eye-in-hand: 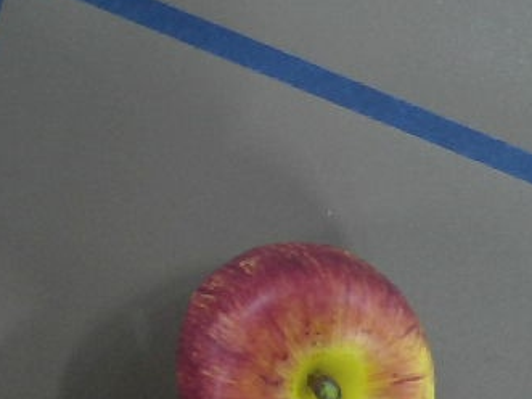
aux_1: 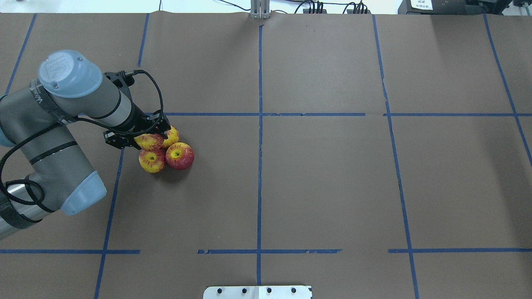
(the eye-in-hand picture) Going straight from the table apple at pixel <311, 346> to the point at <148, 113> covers 0.100 m.
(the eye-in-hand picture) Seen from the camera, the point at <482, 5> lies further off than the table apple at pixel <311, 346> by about 0.072 m.
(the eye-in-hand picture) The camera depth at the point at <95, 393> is 0.245 m.
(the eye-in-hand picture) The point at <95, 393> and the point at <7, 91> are 0.104 m apart.
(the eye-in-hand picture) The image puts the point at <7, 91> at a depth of 0.241 m.
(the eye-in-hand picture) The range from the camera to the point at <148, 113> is 0.248 m.
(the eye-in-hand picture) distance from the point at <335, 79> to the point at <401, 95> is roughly 0.024 m
